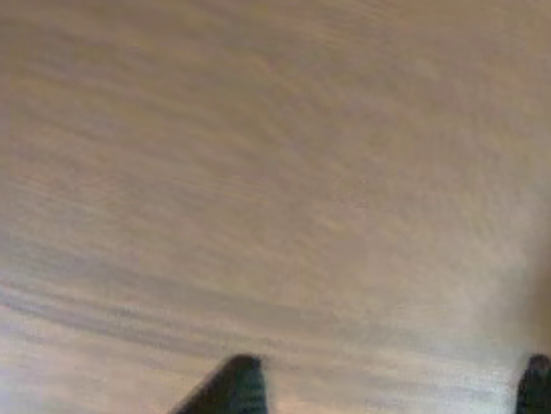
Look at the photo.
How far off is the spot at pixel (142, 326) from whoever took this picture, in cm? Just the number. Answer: 34.8
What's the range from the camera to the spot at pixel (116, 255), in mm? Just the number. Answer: 342
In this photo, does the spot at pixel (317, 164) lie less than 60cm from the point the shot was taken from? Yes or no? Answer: Yes
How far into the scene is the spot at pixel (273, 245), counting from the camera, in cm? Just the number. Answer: 33.7
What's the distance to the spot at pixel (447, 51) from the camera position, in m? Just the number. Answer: 0.317
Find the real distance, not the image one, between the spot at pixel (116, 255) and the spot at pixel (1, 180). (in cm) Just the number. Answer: 6.3
